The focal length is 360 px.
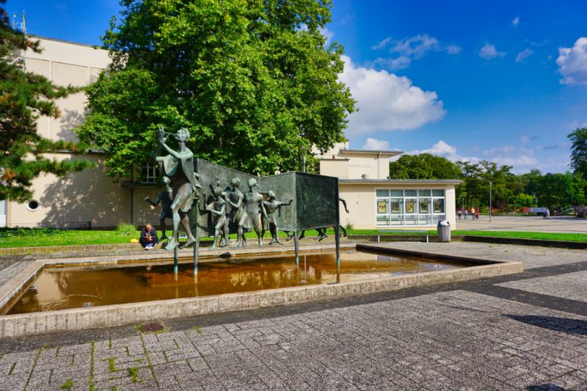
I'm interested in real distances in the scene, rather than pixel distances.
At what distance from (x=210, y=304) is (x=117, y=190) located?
2806 cm

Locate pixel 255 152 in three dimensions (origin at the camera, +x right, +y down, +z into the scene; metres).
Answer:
(-2.15, -2.42, 20.50)

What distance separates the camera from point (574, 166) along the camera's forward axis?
247 feet

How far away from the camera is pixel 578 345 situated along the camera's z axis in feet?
14.5

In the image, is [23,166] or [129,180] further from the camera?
[129,180]

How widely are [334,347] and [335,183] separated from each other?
6377 millimetres

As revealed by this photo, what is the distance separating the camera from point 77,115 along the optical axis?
32.3m

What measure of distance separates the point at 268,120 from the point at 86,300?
15417 mm

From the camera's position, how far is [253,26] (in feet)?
78.4

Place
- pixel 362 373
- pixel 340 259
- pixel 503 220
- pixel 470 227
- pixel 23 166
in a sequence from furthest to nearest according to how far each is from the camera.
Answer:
pixel 503 220
pixel 470 227
pixel 23 166
pixel 340 259
pixel 362 373

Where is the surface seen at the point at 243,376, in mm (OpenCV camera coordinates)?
(-489, 1790, 3566)

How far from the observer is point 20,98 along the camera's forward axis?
16312 mm

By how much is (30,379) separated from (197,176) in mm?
5348

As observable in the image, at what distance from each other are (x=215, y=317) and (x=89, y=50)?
38820 mm

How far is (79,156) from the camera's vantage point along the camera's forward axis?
29.4 metres

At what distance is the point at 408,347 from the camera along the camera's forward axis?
4.33m

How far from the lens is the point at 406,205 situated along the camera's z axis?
31.7 m

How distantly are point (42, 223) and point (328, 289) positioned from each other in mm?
29023

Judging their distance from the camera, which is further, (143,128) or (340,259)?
(143,128)

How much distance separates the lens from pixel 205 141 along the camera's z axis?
20516 millimetres

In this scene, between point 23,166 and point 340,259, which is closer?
point 340,259

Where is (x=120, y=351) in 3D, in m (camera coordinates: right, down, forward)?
(-2.04, 1.83, 4.25)

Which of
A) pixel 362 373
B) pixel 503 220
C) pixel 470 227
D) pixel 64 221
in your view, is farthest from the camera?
pixel 503 220
